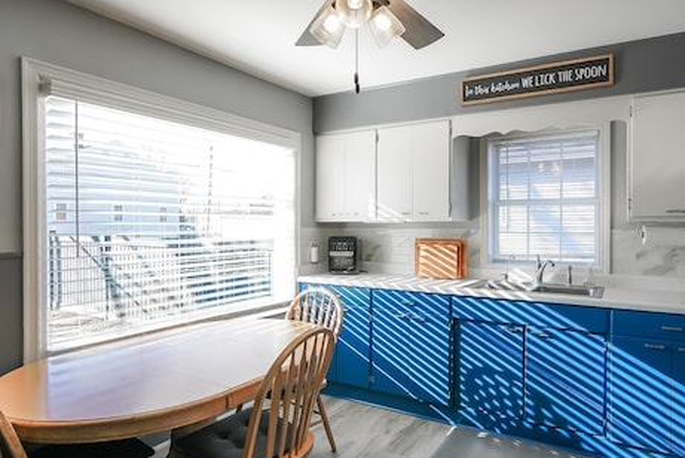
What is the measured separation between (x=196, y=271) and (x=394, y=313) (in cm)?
144

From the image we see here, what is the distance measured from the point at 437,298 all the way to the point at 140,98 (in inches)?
89.7

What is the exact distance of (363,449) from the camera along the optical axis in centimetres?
270

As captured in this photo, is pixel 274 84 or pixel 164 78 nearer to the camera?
pixel 164 78

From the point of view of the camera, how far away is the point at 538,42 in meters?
2.78

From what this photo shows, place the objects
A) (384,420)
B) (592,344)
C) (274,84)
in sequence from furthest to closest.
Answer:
(274,84) > (384,420) > (592,344)

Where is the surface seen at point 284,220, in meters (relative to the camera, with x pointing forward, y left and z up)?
(3.86, 0.49, 0.06)

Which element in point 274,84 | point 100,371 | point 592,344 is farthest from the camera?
point 274,84

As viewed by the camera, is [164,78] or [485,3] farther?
[164,78]

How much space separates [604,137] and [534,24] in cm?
99

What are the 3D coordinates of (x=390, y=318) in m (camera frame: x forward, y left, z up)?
(3.28, -0.37, -0.69)

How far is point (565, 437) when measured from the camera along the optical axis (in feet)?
8.38

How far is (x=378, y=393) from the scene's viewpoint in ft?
11.0

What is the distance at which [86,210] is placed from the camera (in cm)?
251

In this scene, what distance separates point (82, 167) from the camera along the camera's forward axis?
98.4 inches

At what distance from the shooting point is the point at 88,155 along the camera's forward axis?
2526mm

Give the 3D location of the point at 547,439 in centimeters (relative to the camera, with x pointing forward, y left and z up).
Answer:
(263, -130, -134)

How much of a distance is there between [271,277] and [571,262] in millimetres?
2407

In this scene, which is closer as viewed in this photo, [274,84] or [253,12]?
[253,12]

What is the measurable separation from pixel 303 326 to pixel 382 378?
3.18ft

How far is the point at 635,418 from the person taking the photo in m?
2.33

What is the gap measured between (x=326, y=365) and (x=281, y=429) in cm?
31

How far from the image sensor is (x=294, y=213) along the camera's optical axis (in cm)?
390
